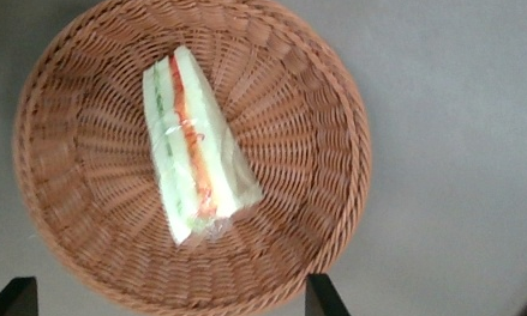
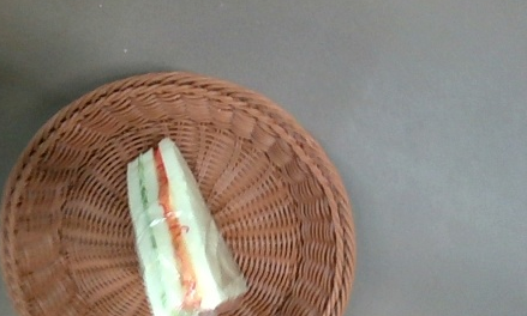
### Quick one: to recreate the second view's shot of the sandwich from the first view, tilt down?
No.

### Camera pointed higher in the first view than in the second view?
No.

